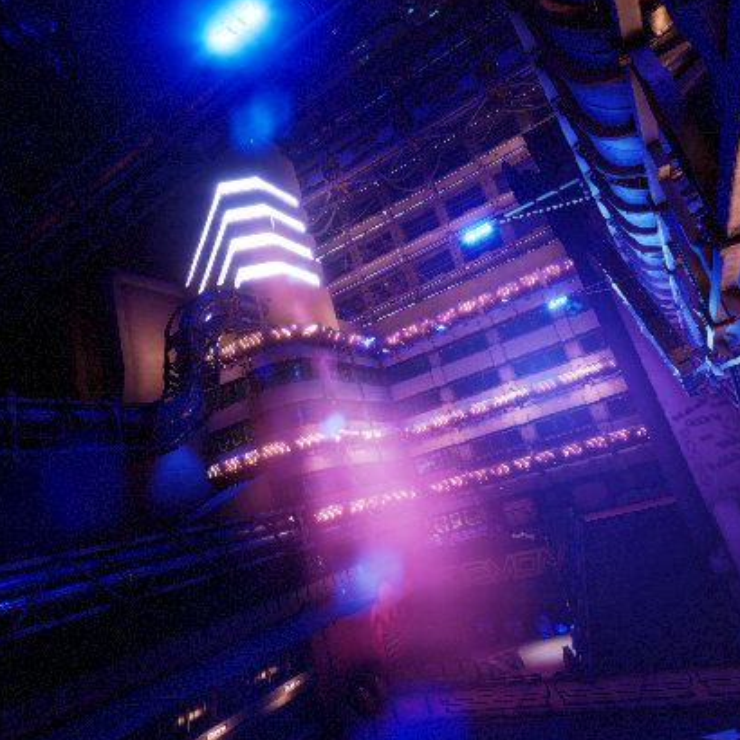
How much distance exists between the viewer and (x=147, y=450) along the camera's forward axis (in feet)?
89.3

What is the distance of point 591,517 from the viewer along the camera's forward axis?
129 ft

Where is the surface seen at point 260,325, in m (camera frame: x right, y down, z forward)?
(-8.04, -3.25, 40.83)

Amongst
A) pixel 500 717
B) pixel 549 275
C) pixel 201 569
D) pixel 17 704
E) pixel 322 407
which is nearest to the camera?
pixel 17 704

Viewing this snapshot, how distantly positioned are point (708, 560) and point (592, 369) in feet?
49.5

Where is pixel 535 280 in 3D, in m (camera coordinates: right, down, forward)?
(11.89, -6.71, 43.78)

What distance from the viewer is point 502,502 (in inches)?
1762

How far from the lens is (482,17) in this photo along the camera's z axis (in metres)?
48.6

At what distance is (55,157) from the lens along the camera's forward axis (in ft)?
195

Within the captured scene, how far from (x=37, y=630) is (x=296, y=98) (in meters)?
19.4

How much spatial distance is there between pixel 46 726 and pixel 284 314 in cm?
2844

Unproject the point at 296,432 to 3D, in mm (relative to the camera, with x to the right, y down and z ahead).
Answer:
(-5006, 4015, 37932)

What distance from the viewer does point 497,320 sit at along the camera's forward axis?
149 ft

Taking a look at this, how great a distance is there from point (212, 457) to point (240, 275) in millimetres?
13532

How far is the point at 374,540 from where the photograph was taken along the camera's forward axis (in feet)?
131

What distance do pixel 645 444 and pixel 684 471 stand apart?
1085 cm

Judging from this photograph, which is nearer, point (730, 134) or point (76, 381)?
point (730, 134)

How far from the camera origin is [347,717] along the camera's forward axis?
28.9 m

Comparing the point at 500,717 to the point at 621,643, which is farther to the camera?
the point at 621,643

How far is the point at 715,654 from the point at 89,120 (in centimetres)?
7027

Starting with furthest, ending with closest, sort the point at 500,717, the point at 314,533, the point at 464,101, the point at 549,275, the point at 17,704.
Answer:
the point at 464,101 → the point at 549,275 → the point at 314,533 → the point at 500,717 → the point at 17,704

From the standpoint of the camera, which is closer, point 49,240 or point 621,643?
point 49,240

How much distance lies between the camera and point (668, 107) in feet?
17.5
